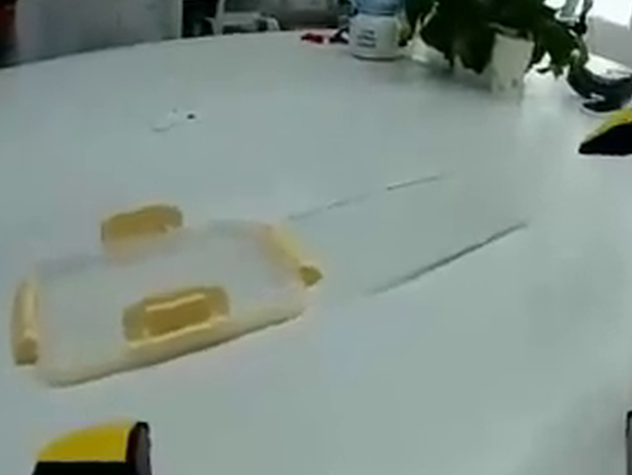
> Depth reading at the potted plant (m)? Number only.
0.714
